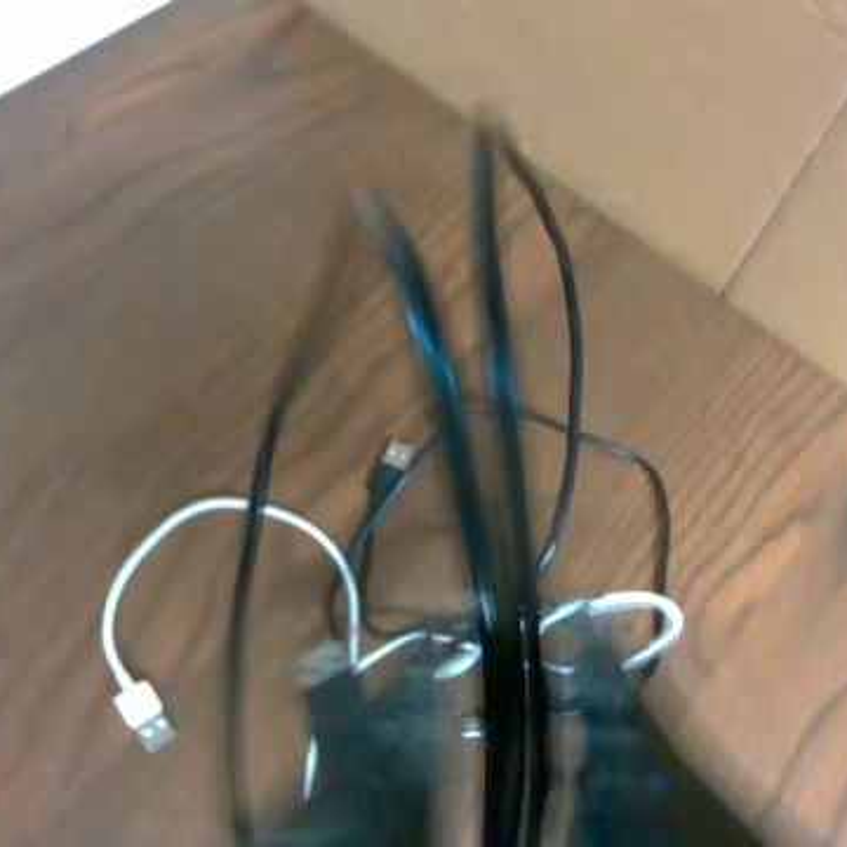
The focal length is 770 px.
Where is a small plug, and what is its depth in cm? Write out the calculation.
Position in the image: (139, 707)
Opposite edges: (127, 687), (166, 745)
Span in pixels = sqrt((166 - 127)**2 + (745 - 687)**2) = 70 px
Physical span ~ 3.1 cm
Distance from the camera = focal length * physical span / span in pixels = 770 * 3.1 / 70 = 34.1 cm
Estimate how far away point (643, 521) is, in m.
0.394
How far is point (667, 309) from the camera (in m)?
0.456
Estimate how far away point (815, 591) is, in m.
0.384
